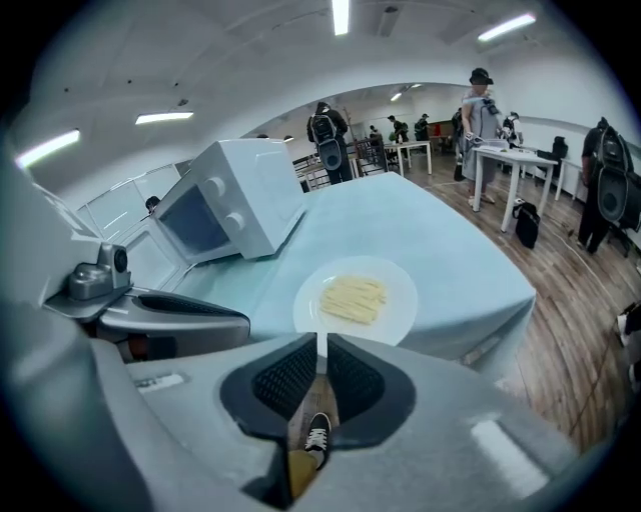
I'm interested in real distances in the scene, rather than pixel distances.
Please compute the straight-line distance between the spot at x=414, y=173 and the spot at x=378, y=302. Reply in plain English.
409.1cm
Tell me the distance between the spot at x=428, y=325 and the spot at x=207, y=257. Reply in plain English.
roughly 55.3cm
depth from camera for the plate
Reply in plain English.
Around 15.6cm.
